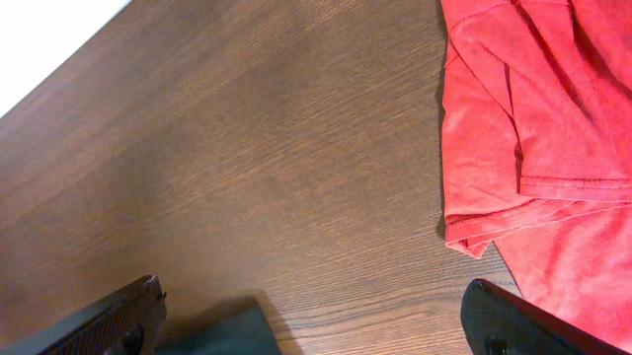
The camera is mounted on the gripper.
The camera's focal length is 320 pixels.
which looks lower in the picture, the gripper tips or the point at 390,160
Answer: the gripper tips
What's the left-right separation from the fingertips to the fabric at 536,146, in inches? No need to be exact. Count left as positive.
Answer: -6
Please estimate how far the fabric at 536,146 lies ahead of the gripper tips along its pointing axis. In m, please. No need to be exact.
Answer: 0.15
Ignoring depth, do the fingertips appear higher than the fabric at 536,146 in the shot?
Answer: no
